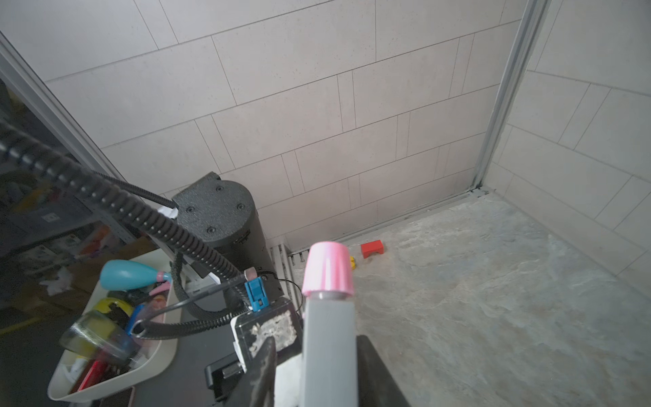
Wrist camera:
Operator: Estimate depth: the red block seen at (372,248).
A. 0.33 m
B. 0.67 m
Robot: B. 0.67 m
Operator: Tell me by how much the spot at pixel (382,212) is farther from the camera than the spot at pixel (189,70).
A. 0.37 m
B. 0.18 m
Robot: A. 0.37 m
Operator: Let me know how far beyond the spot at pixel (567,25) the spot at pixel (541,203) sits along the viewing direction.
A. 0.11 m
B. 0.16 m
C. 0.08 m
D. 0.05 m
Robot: B. 0.16 m
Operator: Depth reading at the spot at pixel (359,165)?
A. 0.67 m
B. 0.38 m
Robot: A. 0.67 m
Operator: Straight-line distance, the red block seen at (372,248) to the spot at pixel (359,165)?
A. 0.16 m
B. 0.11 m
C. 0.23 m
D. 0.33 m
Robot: C. 0.23 m
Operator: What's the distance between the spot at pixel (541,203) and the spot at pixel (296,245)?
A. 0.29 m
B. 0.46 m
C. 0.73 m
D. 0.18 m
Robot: C. 0.73 m
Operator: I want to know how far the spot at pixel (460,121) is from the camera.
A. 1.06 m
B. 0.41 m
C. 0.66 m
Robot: C. 0.66 m
